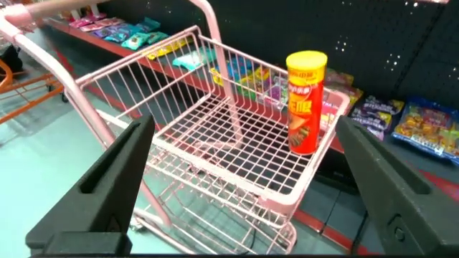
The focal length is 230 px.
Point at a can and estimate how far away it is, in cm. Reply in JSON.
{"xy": [305, 104], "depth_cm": 43.2}
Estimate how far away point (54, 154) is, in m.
1.361
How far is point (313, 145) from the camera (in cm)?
49.6
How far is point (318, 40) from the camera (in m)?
0.855
